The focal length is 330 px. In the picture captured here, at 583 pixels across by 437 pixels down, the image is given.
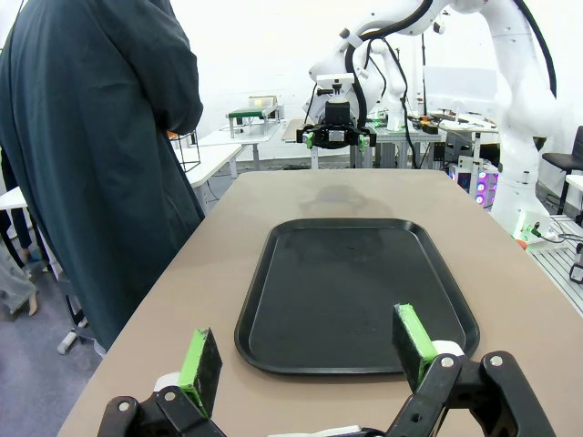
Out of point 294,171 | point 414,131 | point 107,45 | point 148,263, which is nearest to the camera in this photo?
point 107,45

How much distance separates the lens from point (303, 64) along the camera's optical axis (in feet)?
11.014

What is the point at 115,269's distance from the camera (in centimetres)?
49.8

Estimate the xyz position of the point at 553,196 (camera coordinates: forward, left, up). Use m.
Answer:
(2.728, -2.775, 0.295)

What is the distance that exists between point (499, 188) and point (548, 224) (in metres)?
0.188

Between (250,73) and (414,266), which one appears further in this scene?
(250,73)

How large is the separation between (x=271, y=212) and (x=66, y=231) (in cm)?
39.0

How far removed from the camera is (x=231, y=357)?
0.325 meters

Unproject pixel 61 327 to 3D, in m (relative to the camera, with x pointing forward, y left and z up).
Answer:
(1.487, 1.312, -0.587)

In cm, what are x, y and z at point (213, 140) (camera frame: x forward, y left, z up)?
(244.2, 60.8, 64.2)

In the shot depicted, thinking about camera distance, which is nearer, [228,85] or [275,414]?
[275,414]

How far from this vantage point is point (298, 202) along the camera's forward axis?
2.318ft

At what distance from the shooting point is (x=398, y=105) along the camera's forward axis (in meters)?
2.329

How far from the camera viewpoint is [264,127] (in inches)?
104.84

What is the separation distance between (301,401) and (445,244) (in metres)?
0.366

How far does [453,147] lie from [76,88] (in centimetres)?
305.2

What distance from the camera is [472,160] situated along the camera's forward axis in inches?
92.87

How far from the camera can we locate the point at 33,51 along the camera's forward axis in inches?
13.11

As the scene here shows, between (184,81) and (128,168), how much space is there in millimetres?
167

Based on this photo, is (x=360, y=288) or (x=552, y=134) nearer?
(x=360, y=288)

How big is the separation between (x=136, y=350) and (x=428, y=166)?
2.576 meters

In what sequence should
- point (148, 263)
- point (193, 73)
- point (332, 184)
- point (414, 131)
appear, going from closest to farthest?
point (193, 73), point (148, 263), point (332, 184), point (414, 131)

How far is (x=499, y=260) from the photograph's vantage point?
44.9 cm
